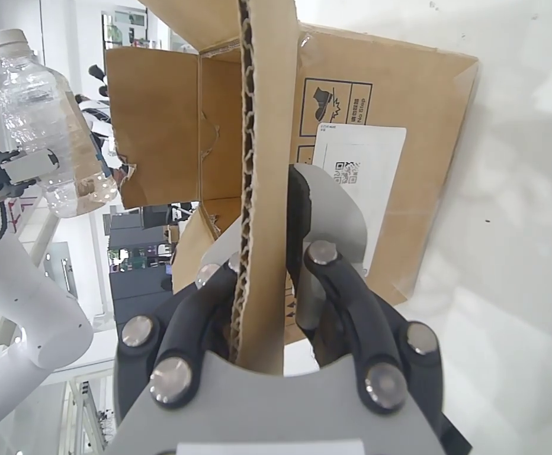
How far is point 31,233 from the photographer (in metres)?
6.185

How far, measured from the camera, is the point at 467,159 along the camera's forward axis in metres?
0.221

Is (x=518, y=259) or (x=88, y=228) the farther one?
(x=88, y=228)

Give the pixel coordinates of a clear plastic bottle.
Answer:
(42,123)

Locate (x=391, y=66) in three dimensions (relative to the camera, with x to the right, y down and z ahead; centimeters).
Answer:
(6.9, -9.6, 15.6)

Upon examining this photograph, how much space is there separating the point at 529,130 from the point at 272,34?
0.706 feet

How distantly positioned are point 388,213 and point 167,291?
6.013 metres

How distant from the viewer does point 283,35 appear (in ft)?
0.208

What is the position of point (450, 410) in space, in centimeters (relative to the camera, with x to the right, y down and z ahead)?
(16.4, 17.5, 27.3)

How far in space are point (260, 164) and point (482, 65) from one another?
236 millimetres

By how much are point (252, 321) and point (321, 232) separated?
1.44 inches

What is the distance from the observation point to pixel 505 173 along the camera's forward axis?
0.198 metres

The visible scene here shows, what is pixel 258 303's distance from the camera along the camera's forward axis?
0.084 metres

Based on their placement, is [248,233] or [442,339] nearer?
[248,233]

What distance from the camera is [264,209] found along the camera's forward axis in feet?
0.248

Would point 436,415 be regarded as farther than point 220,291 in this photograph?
No

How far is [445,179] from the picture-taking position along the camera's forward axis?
0.779ft

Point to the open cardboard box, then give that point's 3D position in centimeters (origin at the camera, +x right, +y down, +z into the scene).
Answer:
(420, 123), at (10.2, -7.3, 18.8)

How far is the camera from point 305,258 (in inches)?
3.54
